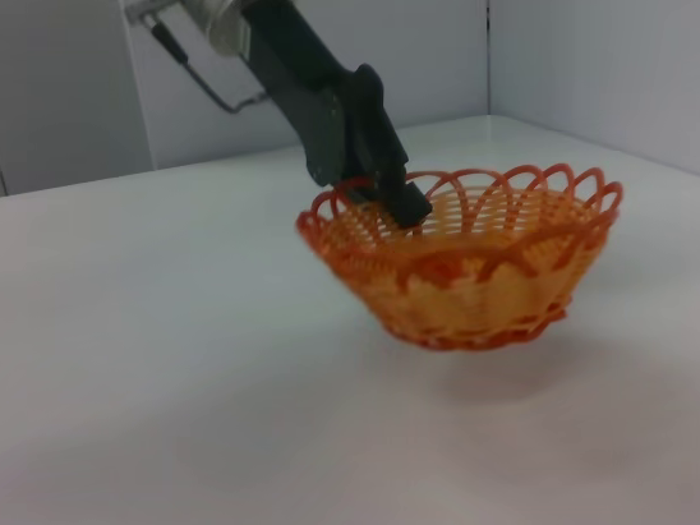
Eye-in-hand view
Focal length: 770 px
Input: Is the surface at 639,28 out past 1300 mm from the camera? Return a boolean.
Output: False
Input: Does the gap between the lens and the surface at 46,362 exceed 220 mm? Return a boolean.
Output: True
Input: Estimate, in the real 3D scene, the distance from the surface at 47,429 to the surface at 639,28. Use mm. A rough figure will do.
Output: 566
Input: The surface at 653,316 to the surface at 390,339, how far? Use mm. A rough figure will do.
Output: 144
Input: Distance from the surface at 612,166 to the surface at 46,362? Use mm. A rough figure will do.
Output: 491
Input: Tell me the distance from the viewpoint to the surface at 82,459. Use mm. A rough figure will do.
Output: 350
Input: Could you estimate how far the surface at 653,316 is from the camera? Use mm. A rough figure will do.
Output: 423
